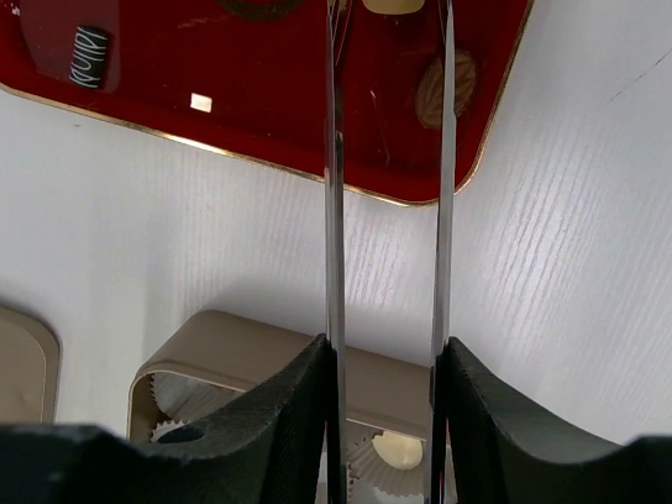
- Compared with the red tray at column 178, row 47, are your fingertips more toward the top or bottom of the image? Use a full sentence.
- The fingertips are nearer the bottom of the image than the red tray at column 178, row 47.
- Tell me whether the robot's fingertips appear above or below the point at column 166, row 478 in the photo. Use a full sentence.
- In the photo, the robot's fingertips are above the point at column 166, row 478.
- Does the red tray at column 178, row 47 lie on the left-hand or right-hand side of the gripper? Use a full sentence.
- To reach the red tray at column 178, row 47, the hand has to go left.
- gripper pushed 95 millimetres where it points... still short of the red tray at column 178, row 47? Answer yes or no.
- Yes
